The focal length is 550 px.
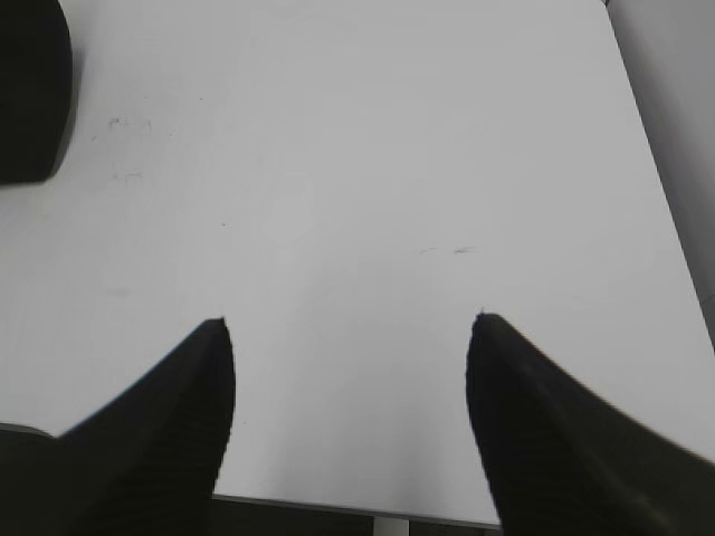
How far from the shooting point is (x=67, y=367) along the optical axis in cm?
31.2

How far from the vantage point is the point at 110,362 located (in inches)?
12.42

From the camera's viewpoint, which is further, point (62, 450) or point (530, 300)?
point (530, 300)

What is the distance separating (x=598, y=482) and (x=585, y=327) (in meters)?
0.302

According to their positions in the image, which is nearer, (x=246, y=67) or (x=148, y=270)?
(x=148, y=270)

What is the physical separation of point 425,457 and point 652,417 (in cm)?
13.3

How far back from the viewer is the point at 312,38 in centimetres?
47.6

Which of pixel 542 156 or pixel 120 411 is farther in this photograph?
pixel 542 156

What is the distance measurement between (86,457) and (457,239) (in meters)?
0.324

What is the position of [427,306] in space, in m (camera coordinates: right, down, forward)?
(0.043, 0.037, 0.348)

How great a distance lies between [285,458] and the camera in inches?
11.64

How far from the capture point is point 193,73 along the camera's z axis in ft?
1.453

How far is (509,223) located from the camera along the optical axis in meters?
0.384

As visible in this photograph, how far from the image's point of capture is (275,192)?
1.271ft

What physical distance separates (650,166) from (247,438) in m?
0.345

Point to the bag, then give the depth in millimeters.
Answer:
[32, 91], 355 millimeters

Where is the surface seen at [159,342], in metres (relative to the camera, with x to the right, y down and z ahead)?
(-0.118, 0.056, 0.323)

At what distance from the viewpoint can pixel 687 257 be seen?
398 mm
